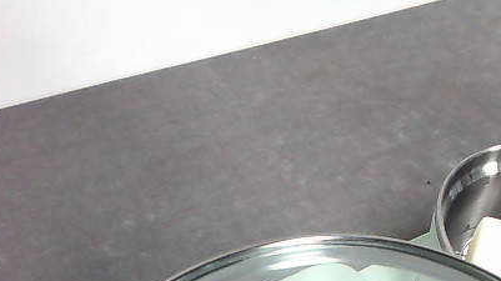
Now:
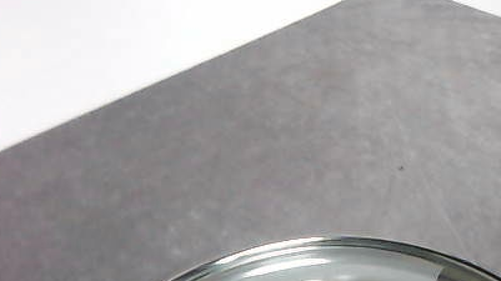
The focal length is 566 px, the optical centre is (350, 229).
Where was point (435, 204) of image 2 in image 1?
out of view
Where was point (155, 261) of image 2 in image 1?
[386, 139]
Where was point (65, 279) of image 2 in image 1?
[326, 136]
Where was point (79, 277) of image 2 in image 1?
[335, 137]
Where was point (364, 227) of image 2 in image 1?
out of view
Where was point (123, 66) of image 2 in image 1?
out of view
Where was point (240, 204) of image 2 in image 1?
[449, 115]
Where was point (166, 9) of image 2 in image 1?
out of view
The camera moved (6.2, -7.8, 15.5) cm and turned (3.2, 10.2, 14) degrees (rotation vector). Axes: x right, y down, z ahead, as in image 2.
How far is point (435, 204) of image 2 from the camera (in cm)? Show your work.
In image 1: out of view, so can't triangulate
Estimated depth ≈ 49.0 cm
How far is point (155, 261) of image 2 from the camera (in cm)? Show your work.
In image 1: (386, 139)
Lens distortion: small
With the camera's turn undone = (386, 139) rotated by (-3.2, -10.2, -14) degrees = (267, 177)
Parallax in x = 267 - 155 = 112 px
Pixels from centre = 267 - 350 = -83 px
Depth = (focal length * move right - pixels from centre * move ahead) / parallax = (566 * 6.2 - (-83) * 15.5) / 112 = (3509.2 - (-1286.5)) / 112 = 4795.7 / 112 = 42.8 cm
